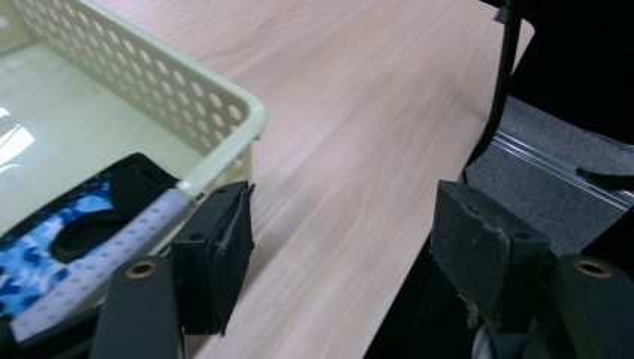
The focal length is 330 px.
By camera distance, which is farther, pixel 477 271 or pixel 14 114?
pixel 14 114

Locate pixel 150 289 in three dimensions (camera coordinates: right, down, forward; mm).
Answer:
(-31, 21, 61)

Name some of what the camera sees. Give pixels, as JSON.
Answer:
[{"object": "black cable", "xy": [500, 83]}]

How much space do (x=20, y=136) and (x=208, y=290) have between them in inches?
10.47

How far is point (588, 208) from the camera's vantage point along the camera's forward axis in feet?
4.007

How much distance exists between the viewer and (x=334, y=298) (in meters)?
0.205

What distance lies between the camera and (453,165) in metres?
0.285

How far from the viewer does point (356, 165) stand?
27.0cm

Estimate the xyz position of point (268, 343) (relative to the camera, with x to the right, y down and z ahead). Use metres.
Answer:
(-0.028, 0.094, 0.186)

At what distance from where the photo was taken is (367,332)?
19.6 centimetres

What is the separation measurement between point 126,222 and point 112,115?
0.400ft

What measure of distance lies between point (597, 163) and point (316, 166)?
1629mm

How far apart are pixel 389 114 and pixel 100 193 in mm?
243

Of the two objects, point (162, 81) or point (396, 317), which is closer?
point (162, 81)

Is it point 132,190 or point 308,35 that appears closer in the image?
point 132,190

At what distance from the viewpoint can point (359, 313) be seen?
7.98 inches

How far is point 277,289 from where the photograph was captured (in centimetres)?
20.4

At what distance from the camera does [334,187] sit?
0.254 meters
